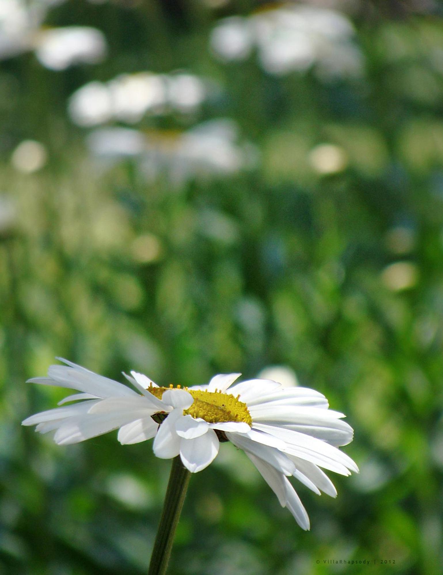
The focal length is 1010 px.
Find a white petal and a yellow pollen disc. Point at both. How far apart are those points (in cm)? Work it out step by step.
White petal: at (83, 381), depth ≈ 21.6 cm
Yellow pollen disc: at (212, 404), depth ≈ 23.1 cm
Offset in the image plane ≈ 2.8 cm
Depth offset = 23.1 - 21.6 = 1.5 cm
Total distance = sqrt(offset in the image plane^2 + depth offset^2) = sqrt(2.8^2 + 1.5^2) = 3.2 cm
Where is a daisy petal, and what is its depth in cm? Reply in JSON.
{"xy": [89, 426], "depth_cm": 21.0}
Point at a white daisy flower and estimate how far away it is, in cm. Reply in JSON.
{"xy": [209, 423], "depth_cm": 21.7}
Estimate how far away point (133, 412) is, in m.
0.216
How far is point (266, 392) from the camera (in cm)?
25.2
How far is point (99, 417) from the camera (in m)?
0.212
